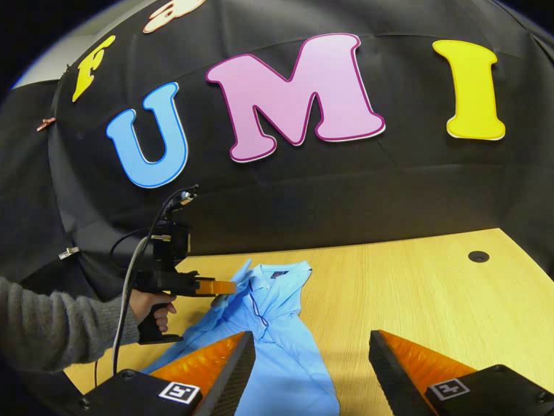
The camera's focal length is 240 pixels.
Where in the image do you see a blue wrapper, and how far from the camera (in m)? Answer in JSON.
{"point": null, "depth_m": null}

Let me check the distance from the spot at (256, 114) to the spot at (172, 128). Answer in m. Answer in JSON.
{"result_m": 0.248}

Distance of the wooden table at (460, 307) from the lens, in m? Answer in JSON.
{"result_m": 0.266}

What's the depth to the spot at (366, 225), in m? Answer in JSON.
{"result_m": 0.565}

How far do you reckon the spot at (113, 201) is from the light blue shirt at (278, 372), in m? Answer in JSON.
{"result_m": 0.836}

